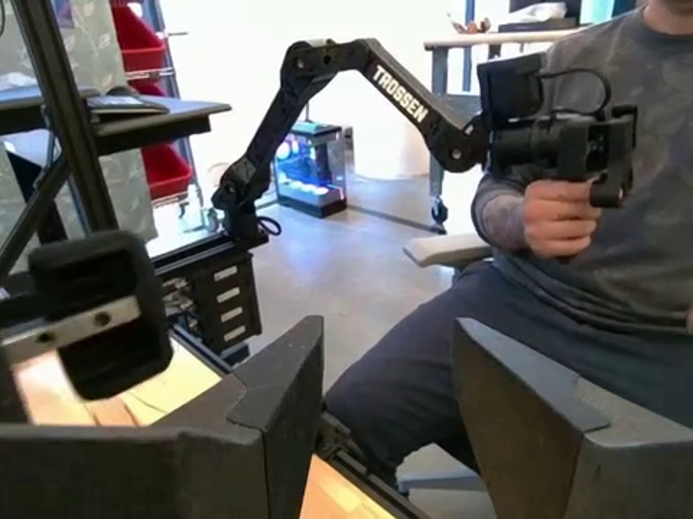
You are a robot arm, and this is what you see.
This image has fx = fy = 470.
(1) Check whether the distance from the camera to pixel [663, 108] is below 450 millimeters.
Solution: no
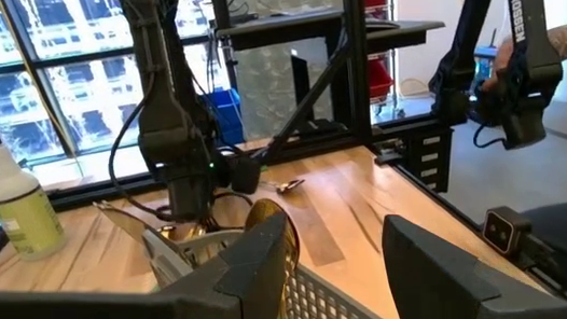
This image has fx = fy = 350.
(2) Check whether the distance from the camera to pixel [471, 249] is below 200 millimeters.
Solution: no
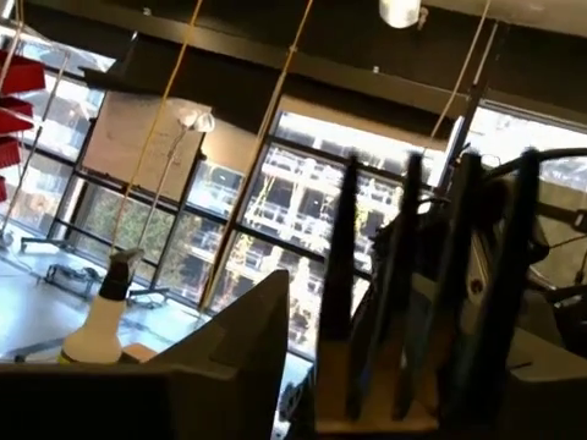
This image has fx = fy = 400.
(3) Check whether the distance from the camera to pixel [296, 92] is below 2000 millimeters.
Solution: no
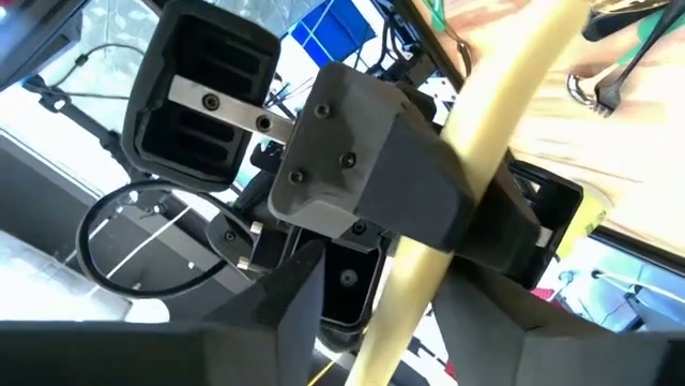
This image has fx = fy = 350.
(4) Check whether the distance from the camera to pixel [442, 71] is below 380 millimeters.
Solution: no
